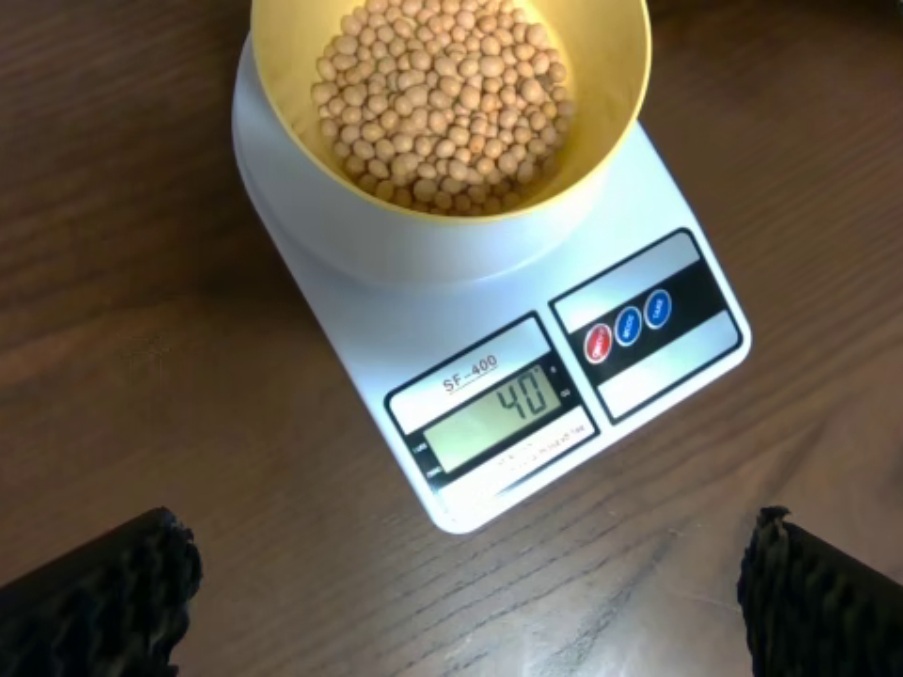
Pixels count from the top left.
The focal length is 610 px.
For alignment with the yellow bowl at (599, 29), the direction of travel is right.
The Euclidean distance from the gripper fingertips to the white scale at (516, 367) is 14.2 centimeters.
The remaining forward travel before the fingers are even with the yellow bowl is 16.1 centimeters.
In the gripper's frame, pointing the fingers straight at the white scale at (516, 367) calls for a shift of 1.5 centimeters right and 4.1 centimeters down.
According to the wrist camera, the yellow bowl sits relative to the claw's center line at 7.6 centimeters up.
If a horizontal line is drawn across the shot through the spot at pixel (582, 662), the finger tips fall above it.
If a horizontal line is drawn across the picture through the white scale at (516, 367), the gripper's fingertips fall below it.
